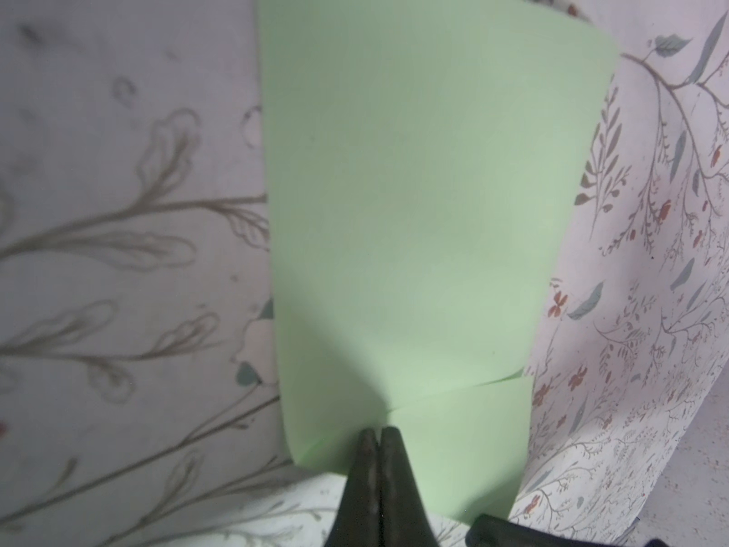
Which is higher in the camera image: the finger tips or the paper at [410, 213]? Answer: The paper at [410, 213] is higher in the camera image.
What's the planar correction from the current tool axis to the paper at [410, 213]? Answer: The gripper should go 0.8 centimeters right and 6.6 centimeters up.
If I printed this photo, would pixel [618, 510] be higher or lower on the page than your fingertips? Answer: In the photo, pixel [618, 510] appears lower than the fingertips.
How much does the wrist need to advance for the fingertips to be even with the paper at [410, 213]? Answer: Looks like 1.2 centimeters.
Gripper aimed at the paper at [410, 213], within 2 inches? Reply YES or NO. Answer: NO.
